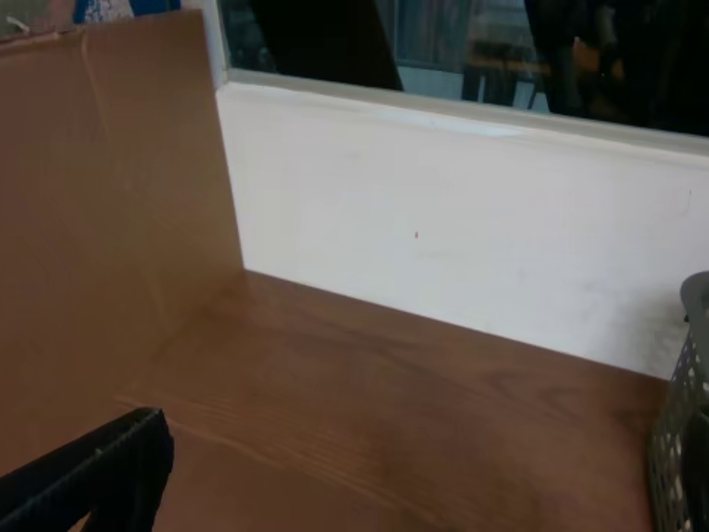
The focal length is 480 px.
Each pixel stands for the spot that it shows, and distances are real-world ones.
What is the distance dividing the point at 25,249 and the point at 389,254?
497 mm

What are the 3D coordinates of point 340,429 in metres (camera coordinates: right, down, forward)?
(-0.018, 0.229, 0.677)

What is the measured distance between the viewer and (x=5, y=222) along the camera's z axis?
0.540 meters

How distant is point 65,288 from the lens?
62.7 cm

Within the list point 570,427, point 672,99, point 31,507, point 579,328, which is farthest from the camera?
point 579,328

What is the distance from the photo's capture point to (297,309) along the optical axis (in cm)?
88.7

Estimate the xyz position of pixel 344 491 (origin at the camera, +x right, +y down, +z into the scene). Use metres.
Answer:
(-0.011, 0.283, 0.604)

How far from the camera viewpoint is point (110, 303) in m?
0.694

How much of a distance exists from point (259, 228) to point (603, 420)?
66.3cm

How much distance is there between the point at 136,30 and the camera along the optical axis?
0.634m

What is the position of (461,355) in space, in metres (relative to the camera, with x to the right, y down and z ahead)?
(0.179, 0.149, 0.786)

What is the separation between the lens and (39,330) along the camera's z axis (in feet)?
1.991

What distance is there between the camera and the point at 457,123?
2.138 ft

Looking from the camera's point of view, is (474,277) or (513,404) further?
(474,277)

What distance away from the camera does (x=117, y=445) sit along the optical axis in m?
0.084

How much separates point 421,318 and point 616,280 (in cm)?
33.2

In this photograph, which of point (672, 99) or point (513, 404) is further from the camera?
point (513, 404)

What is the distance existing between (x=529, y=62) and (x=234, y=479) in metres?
0.669

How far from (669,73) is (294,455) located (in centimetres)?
69.0

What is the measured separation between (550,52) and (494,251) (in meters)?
0.291

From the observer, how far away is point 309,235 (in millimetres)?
873

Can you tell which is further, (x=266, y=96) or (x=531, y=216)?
(x=266, y=96)

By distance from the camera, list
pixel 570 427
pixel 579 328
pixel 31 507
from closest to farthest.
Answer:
pixel 31 507 < pixel 570 427 < pixel 579 328
